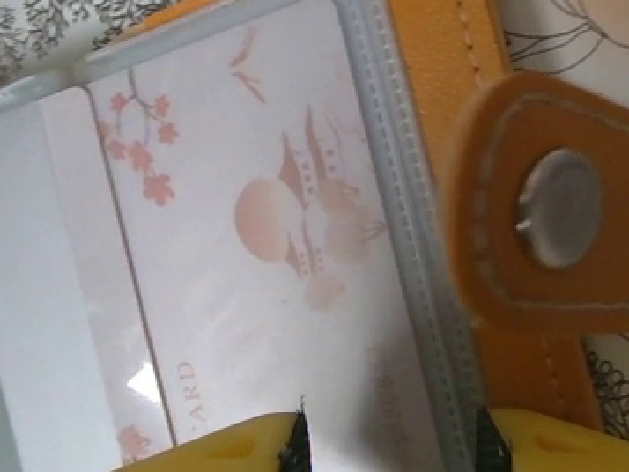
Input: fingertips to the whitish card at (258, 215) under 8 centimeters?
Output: Yes
